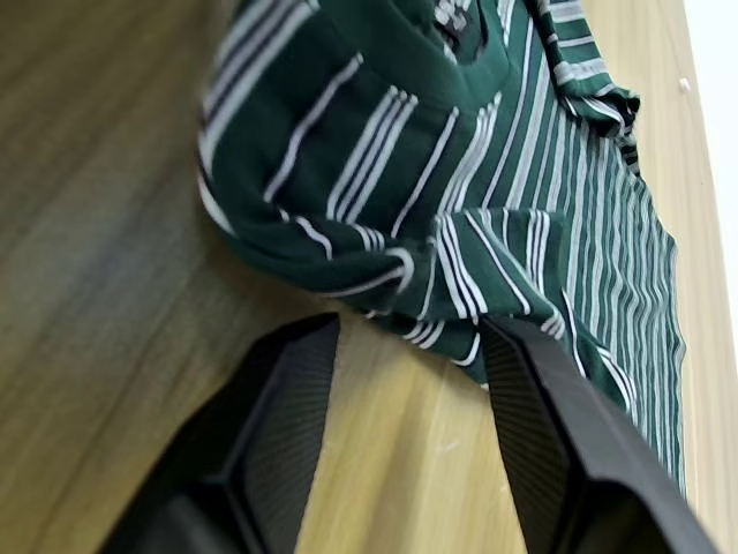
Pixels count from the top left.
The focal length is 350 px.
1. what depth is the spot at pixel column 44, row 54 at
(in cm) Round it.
7 centimetres
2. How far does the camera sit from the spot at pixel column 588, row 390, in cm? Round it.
6 centimetres
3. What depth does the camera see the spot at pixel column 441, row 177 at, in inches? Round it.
5 inches
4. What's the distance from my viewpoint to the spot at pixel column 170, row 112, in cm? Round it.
9 centimetres
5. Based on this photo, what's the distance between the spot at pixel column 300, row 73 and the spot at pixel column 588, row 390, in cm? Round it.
10 centimetres
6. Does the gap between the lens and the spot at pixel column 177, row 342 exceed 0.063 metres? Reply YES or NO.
YES
